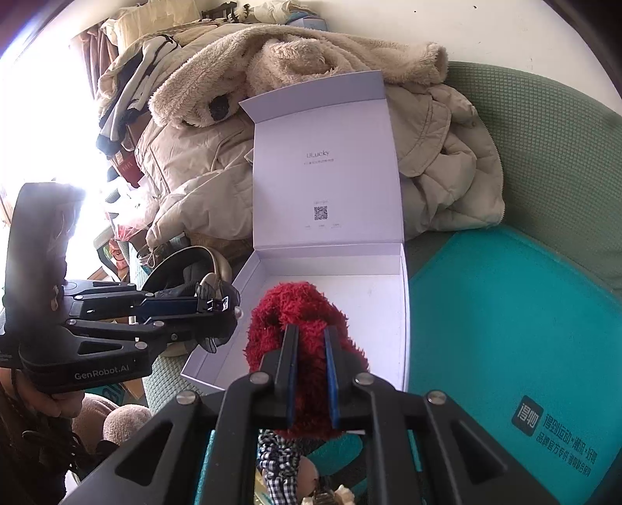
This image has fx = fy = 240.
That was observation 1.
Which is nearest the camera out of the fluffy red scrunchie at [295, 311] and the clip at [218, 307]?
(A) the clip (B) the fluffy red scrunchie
B
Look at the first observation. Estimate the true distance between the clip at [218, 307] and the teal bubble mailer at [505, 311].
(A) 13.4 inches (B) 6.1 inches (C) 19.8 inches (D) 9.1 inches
A
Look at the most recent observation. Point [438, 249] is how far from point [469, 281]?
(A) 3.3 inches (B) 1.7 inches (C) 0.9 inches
A
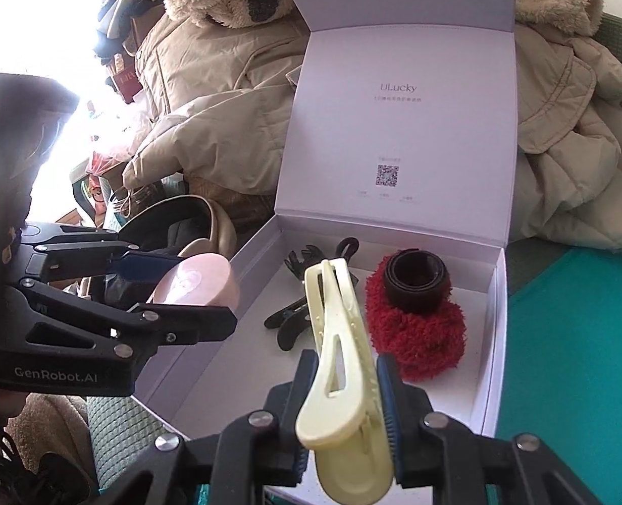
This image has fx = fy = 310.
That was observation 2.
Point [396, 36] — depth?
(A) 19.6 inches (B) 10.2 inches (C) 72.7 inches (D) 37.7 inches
B
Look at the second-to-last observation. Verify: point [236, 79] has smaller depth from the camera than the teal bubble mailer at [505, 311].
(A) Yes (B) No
B
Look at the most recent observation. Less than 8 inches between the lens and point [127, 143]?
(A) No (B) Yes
A
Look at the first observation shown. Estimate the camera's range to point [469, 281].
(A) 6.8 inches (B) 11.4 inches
B
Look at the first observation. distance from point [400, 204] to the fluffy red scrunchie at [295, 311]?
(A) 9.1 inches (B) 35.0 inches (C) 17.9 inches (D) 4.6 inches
A
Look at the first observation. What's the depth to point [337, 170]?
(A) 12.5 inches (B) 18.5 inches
A
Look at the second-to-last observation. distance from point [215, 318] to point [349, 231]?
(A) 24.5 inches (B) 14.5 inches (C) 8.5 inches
C
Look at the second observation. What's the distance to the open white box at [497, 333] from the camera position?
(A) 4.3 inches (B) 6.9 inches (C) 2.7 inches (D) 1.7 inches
B
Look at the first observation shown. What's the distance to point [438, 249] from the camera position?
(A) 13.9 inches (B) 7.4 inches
A
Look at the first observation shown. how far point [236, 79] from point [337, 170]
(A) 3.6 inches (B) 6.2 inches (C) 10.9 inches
C
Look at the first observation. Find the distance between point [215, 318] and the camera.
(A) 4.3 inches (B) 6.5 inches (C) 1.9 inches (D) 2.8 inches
B
